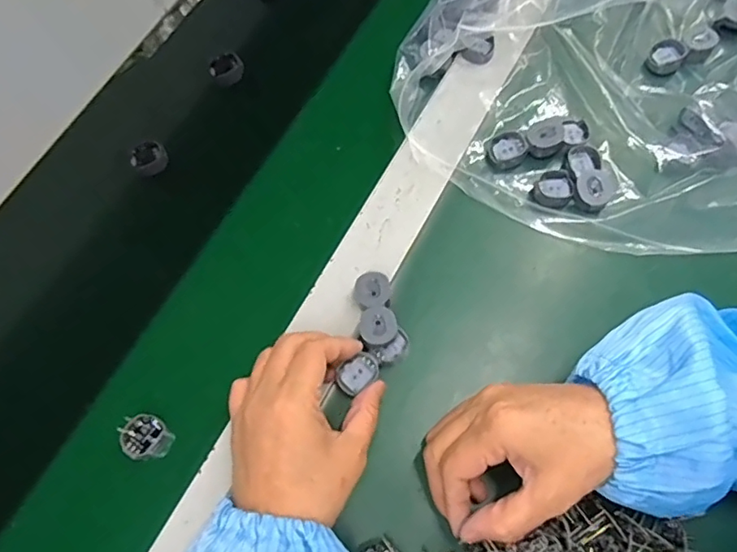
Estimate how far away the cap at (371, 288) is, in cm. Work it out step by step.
Opposite edges: (352, 291), (391, 291)
Actual span ≈ 2.8 cm
Span in pixels = 391 - 352 = 39 px
Focal length ≈ 550 px
Depth = focal length * actual span / span in pixels = 550 * 2.8 / 39 = 39.5 cm
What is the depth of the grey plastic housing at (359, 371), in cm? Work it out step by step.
Opposite edges: (338, 388), (376, 359)
Actual span ≈ 3.2 cm
Span in pixels = sqrt((376 - 338)^2 + (388 - 359)^2) = 48 px
Depth = focal length * actual span / span in pixels = 550 * 3.2 / 48 = 36.7 cm
